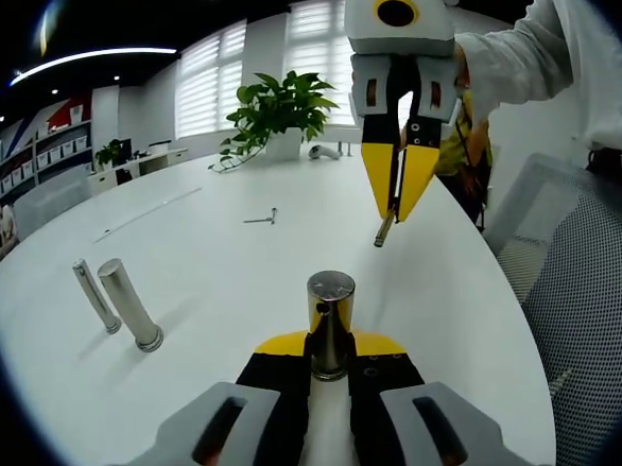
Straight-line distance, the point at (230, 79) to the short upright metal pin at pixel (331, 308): 3476 mm.
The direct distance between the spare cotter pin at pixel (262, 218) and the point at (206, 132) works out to 3475 mm.
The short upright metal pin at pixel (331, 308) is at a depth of 86 mm.
